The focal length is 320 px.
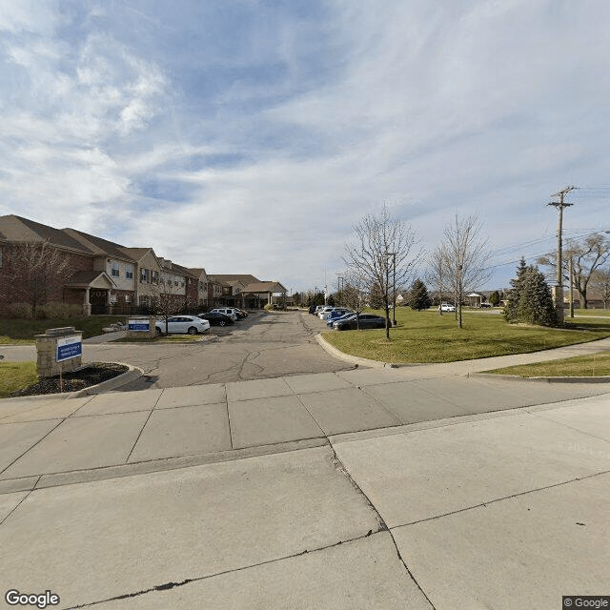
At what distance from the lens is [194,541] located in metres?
2.88

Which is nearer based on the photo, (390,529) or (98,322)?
(390,529)

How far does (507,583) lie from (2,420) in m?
8.22

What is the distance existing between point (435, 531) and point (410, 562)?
50cm

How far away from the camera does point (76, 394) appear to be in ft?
25.0

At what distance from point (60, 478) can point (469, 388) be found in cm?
811

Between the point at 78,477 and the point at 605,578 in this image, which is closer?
the point at 605,578

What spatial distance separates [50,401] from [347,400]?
6777 millimetres

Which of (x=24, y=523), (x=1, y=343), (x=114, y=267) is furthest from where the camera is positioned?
(x=114, y=267)

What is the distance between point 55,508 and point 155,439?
171 centimetres

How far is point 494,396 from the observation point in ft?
23.4

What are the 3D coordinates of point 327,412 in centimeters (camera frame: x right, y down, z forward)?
(44, 212, 626)

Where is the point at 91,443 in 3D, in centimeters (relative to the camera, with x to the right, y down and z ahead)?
(-340, 222, 507)

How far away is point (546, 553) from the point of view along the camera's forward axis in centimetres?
264

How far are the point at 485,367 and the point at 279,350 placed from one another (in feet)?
27.8

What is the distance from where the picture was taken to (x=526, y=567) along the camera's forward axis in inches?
98.7

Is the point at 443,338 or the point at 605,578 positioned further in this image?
the point at 443,338

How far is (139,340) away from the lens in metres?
18.7

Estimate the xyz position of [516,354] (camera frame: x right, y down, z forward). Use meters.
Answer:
(8.06, 1.87, 12.11)

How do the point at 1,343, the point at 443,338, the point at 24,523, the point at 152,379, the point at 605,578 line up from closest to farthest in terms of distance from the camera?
the point at 605,578
the point at 24,523
the point at 152,379
the point at 443,338
the point at 1,343

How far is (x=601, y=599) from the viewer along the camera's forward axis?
7.31 feet

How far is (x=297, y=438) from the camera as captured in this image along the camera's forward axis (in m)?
5.11

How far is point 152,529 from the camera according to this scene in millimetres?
3059
